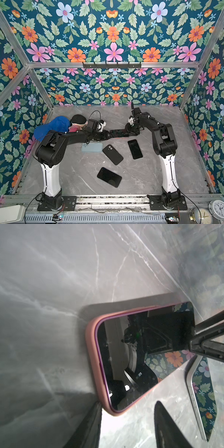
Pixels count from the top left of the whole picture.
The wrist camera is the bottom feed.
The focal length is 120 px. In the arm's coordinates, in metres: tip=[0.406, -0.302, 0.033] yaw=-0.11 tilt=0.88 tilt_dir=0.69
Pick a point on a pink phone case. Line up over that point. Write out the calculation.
Pink phone case: at (96, 367)
Going straight down, the gripper lands at: (124, 408)
Offset right in the picture ≈ -0.023 m
Offset up in the picture ≈ 0.030 m
Picture right, in the arm's axes = (cos(yaw), sin(yaw)) = (cos(-0.11), sin(-0.11)) = (0.994, -0.110)
Picture up, in the arm's axes = (-sin(yaw), cos(yaw)) = (0.110, 0.994)
Move = offset right × picture right + offset up × picture up = -0.023 × (0.994, -0.110) + 0.030 × (0.110, 0.994) = (-0.020, 0.032) m
New position = tip + move = (0.406, -0.302) + (-0.020, 0.032) = (0.386, -0.270) m
Length of the move = √((-0.020)² + 0.032²) = 0.038 m
Lined up before moving (within 0.02 m)? 0.038 ≥ 0.02, so no
